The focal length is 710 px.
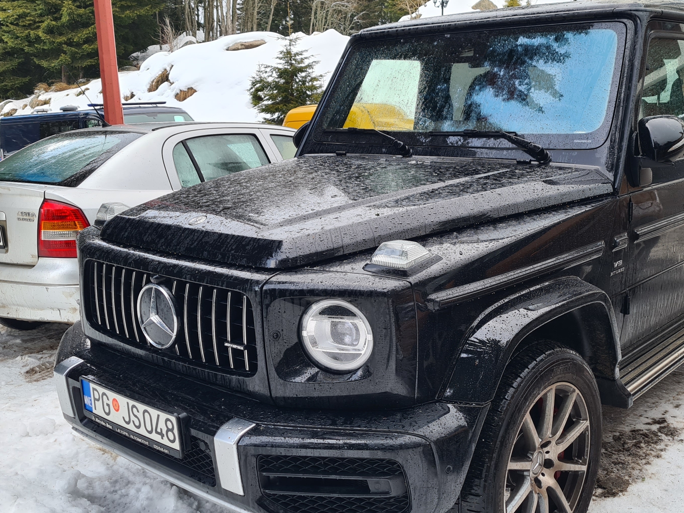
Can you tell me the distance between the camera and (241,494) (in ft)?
6.92

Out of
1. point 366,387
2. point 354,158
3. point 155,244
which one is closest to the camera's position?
point 366,387

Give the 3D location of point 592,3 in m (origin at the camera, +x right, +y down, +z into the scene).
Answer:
(1.13, -1.14, 3.10)

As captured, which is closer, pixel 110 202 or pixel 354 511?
pixel 354 511

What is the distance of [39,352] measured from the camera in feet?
17.3

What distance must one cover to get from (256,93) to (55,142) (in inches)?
488

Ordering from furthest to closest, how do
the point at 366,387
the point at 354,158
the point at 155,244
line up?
1. the point at 354,158
2. the point at 155,244
3. the point at 366,387

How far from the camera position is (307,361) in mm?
2106

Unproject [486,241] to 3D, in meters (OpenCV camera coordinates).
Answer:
(0.48, -0.05, 2.30)

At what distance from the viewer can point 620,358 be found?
287cm

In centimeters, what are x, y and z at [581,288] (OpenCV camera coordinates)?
(87, 12, 250)

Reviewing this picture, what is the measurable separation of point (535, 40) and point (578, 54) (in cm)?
22

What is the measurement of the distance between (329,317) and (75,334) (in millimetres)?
1458

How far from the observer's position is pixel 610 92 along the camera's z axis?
2.87m

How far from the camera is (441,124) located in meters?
3.25

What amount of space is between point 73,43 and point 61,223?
1451 inches

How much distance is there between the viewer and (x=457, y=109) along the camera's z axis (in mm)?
3232

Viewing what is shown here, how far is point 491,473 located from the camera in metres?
2.15

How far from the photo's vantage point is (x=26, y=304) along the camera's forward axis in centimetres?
465

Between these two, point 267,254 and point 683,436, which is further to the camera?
point 683,436

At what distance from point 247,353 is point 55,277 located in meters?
2.81

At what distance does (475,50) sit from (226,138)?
2839 mm
